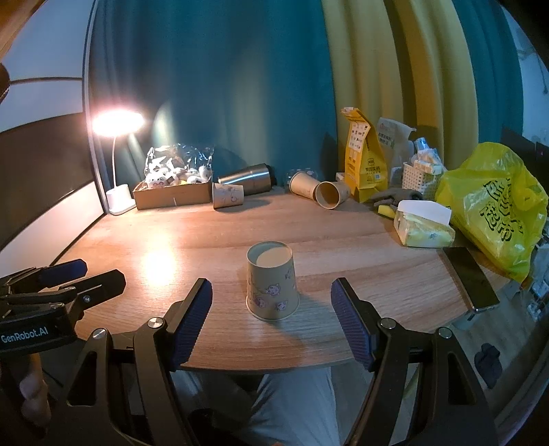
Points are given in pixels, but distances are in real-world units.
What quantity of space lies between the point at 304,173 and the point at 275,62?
382 millimetres

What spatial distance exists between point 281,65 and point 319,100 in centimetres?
17.4

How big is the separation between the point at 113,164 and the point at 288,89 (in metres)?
0.644

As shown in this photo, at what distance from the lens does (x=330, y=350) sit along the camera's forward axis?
8.12 inches

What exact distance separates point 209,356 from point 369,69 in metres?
0.841

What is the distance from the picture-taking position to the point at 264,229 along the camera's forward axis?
0.462 m

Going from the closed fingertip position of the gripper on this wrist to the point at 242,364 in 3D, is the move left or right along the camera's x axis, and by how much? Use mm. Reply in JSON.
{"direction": "left", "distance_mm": 34}

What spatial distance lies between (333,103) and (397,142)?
0.259 m

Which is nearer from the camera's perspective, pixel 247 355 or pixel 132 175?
pixel 247 355

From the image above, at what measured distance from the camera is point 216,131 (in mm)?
634

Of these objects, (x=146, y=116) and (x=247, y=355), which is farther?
(x=146, y=116)

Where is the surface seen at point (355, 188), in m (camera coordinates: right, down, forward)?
(0.242, -0.104, 0.575)

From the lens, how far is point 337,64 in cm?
53.4

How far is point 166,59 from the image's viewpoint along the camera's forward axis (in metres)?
0.459

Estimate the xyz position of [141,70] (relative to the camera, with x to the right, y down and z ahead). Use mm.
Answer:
(-432, -510, 455)

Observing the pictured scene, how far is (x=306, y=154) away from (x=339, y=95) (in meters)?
0.248

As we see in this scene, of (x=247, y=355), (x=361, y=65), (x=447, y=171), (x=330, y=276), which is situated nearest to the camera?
(x=247, y=355)

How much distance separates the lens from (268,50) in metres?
0.500

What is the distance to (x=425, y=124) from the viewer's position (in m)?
0.536

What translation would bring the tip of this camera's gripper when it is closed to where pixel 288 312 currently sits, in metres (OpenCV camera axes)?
(0.021, 0.077, 0.126)

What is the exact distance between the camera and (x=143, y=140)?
0.581 meters

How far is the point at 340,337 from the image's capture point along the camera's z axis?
0.220 metres

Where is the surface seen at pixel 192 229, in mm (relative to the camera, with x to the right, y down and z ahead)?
(-188, 11, 474)

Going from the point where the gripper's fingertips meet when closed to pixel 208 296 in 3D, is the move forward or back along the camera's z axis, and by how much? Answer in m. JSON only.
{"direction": "back", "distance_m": 0.018}

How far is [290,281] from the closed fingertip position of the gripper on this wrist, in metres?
0.117

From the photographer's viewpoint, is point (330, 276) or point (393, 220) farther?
point (393, 220)

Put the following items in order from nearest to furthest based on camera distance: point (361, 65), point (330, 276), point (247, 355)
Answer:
point (247, 355) → point (330, 276) → point (361, 65)
